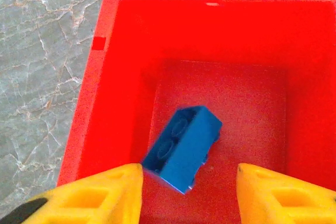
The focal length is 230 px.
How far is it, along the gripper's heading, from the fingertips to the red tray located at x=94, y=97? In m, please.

0.022

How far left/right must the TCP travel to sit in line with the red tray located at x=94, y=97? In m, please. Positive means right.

-0.043

